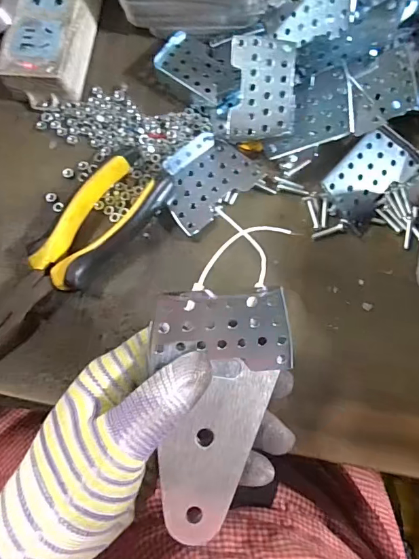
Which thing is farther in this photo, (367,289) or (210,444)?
(367,289)

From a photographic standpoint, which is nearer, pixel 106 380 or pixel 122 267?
pixel 106 380

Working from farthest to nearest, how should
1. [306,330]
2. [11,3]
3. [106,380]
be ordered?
1. [11,3]
2. [306,330]
3. [106,380]

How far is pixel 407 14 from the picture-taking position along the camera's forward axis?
0.28m

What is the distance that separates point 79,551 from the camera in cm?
19.1

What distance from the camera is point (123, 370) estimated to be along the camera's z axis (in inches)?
8.19

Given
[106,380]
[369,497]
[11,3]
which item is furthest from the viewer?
[369,497]

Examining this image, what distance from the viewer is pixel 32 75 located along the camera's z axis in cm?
29.8

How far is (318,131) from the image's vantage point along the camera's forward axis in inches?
10.91

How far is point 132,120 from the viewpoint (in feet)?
1.03

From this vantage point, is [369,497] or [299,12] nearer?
[299,12]

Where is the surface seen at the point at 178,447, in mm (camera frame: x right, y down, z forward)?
(-15, 81, 208)

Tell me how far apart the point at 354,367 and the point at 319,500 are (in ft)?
0.55

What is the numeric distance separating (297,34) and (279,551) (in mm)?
345

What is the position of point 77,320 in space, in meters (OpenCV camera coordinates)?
(-0.089, 0.027, 0.287)

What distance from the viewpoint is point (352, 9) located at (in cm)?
27.2

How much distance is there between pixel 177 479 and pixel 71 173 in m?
0.22

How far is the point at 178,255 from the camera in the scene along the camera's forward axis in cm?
29.3

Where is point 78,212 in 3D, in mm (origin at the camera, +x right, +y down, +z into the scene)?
(-90, -47, 290)

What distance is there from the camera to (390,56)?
282 millimetres

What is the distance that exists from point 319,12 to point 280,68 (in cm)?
5.6

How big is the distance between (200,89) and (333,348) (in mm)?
209

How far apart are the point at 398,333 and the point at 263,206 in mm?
125
